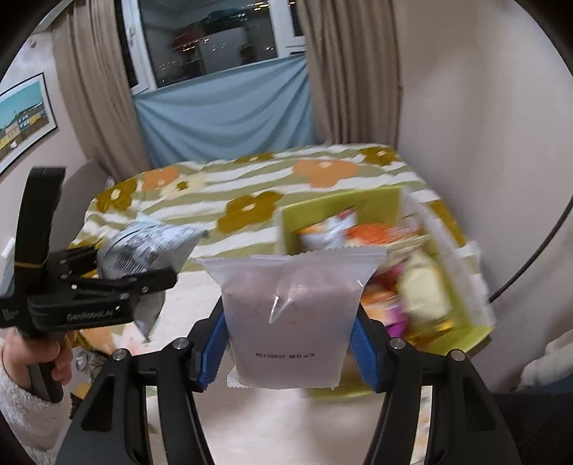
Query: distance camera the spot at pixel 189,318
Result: Around 38.1 centimeters
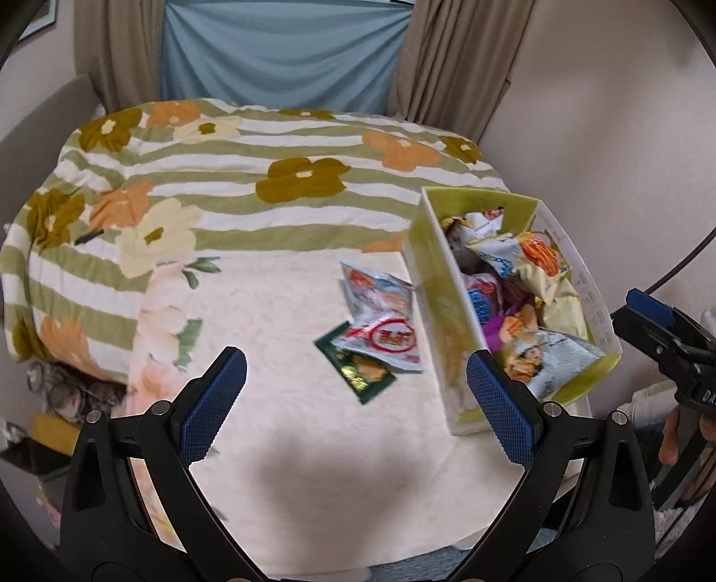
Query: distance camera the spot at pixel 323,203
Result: Around 71.0 centimeters
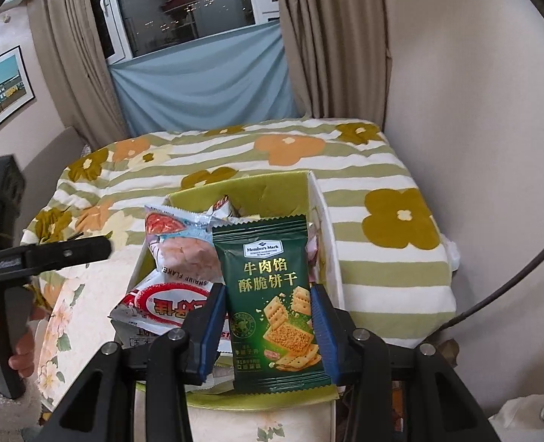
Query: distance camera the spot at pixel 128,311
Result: Around 14.2 centimeters
